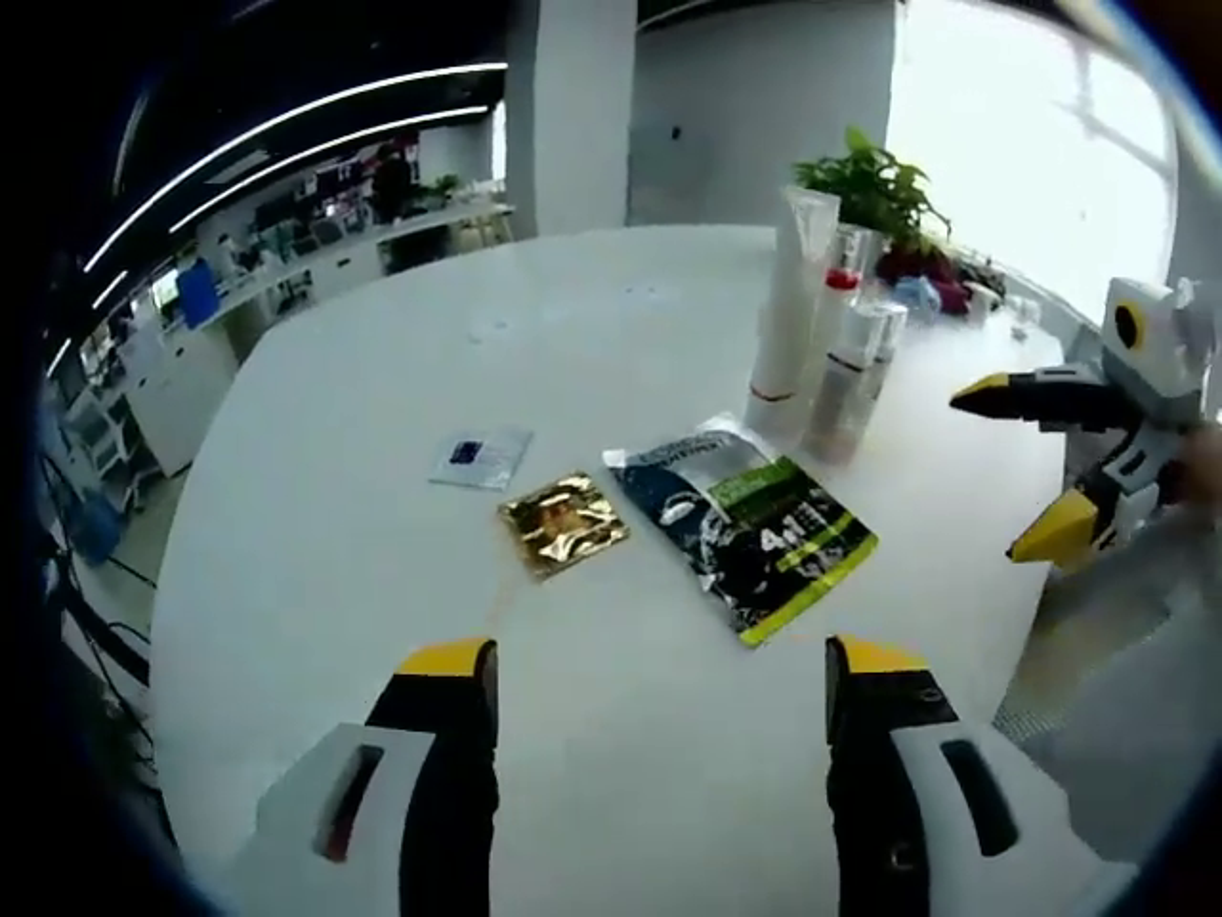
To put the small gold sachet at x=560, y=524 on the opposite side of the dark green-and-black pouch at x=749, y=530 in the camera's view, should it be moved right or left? right
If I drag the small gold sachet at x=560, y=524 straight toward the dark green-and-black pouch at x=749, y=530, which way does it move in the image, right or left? right
